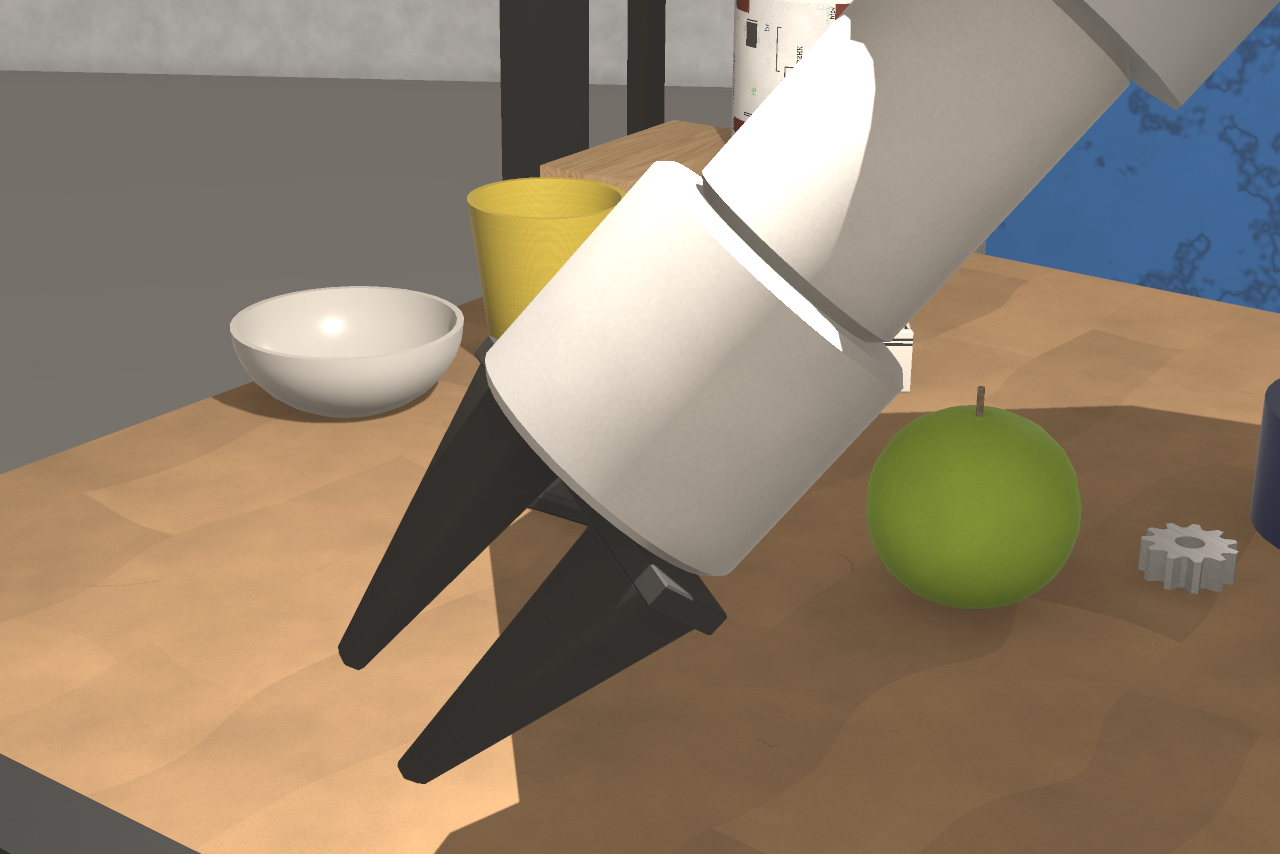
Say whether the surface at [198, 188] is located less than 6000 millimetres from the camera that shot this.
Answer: yes
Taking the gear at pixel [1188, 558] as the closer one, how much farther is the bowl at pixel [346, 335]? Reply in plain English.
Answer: The depth of the bowl at pixel [346, 335] exceeds that of the gear at pixel [1188, 558] by 202 millimetres.
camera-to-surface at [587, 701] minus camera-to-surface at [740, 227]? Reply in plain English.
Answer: Subtracting the depth of the surface at [740, 227] from that of the surface at [587, 701] gives 237 millimetres.
